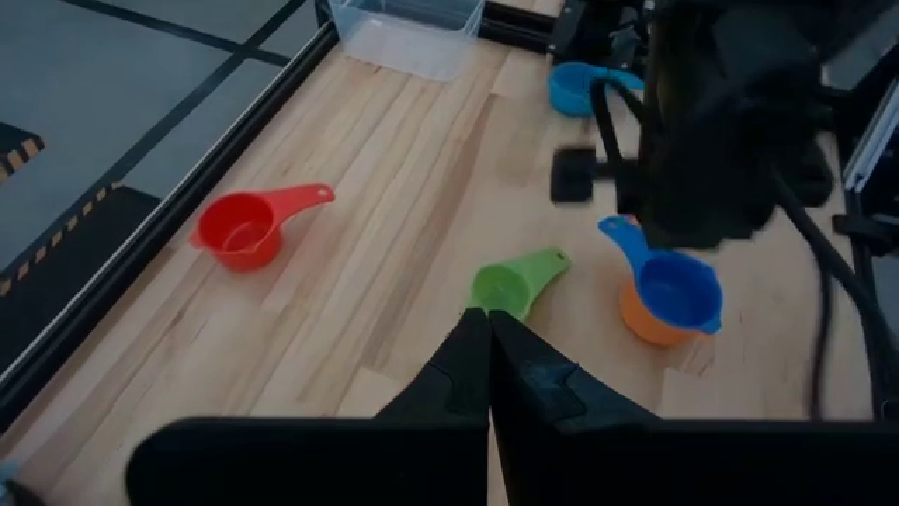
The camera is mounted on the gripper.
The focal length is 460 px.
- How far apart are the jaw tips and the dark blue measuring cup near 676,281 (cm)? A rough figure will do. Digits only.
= 41
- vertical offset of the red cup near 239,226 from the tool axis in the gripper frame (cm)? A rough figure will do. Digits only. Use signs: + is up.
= -8
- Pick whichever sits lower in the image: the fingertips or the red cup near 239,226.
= the fingertips
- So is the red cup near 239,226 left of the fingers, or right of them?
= left
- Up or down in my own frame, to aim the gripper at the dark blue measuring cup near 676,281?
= down
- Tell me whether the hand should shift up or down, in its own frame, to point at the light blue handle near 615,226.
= down
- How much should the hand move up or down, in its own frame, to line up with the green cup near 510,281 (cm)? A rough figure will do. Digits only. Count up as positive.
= -12
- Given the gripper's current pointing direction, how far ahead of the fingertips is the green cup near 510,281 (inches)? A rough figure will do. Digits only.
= 13
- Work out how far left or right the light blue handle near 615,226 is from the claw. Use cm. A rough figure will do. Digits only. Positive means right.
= 15
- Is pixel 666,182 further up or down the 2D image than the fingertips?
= up
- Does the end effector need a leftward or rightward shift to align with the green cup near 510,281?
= right
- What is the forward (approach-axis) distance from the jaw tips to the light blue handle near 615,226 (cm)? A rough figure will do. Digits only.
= 34
